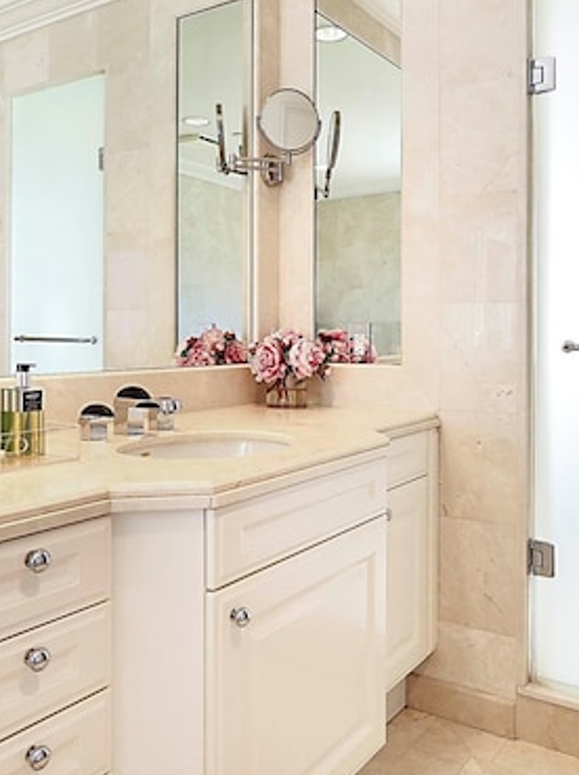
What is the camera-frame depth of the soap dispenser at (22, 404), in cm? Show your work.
Opposite edges: (21, 363), (23, 458)
True size across the view ≈ 17.9 cm
Size in pixels = √((23 - 21)² + (458 - 363)²) = 95 px
Focal length ≈ 750 px
Depth = focal length · true size / size in pixels = 750 · 17.9 / 95 = 141.3 cm
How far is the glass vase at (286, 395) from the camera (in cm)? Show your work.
Opposite edges: (264, 394), (308, 394)
True size across the view ≈ 13.3 cm
Size in pixels = 308 - 264 = 44 px
Depth = focal length · true size / size in pixels = 750 · 13.3 / 44 = 226.7 cm
